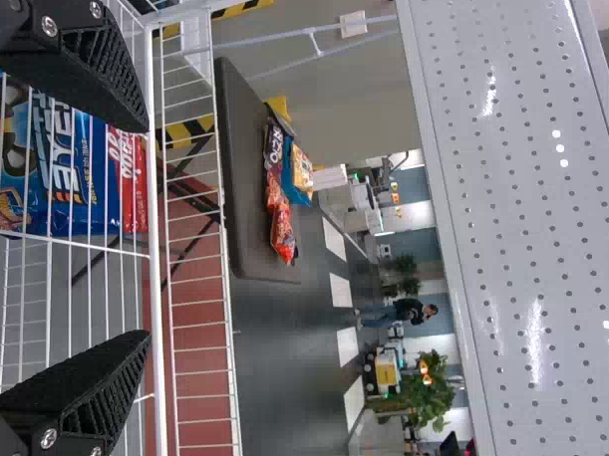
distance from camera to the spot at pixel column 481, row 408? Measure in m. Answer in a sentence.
In camera coordinates, the spot at pixel column 481, row 408 has a depth of 0.365 m.
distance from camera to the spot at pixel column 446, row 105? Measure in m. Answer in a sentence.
In camera coordinates, the spot at pixel column 446, row 105 has a depth of 0.429 m.
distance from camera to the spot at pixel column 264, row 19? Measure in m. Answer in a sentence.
In camera coordinates, the spot at pixel column 264, row 19 has a depth of 1.987 m.
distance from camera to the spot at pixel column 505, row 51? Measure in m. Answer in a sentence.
In camera coordinates, the spot at pixel column 505, row 51 has a depth of 0.422 m.
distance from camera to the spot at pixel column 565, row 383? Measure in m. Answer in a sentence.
In camera coordinates, the spot at pixel column 565, row 383 has a depth of 0.353 m.
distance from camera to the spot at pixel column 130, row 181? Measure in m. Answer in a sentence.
In camera coordinates, the spot at pixel column 130, row 181 has a depth of 0.502 m.
